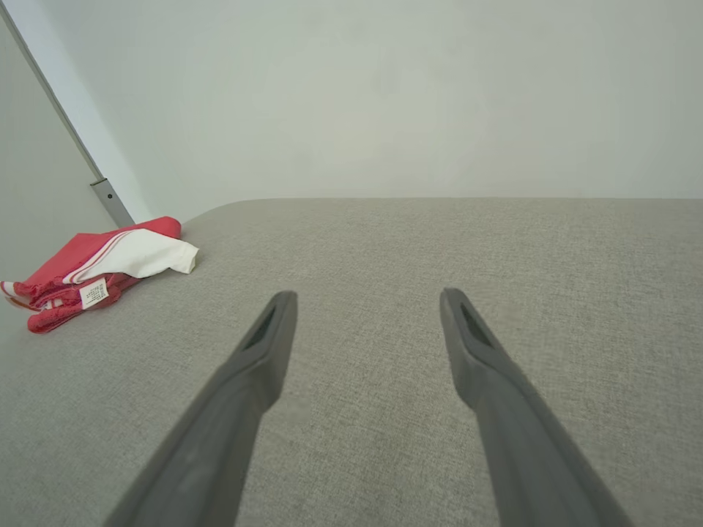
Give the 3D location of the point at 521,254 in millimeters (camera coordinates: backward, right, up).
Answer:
(-259, 129, 7)

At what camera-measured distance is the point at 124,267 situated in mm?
385

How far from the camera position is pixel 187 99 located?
0.818 meters

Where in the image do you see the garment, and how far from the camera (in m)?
[95, 270], 0.387 m

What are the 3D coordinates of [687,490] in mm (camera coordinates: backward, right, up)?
(-110, 125, -84)

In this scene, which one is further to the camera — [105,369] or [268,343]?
[105,369]

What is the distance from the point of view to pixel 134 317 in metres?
0.340

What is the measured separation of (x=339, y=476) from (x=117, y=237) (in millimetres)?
406

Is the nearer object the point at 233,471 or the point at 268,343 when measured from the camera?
the point at 233,471

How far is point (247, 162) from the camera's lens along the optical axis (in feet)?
2.680

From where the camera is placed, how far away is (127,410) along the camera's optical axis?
0.794 ft

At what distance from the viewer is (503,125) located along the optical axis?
498 millimetres

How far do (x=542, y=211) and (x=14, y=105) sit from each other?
116.8 cm

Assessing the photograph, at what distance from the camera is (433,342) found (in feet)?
0.675

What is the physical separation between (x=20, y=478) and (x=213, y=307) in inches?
6.68

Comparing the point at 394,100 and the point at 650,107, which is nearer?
the point at 650,107

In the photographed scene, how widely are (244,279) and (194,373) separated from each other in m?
0.108

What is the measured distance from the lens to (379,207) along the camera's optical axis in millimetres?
426
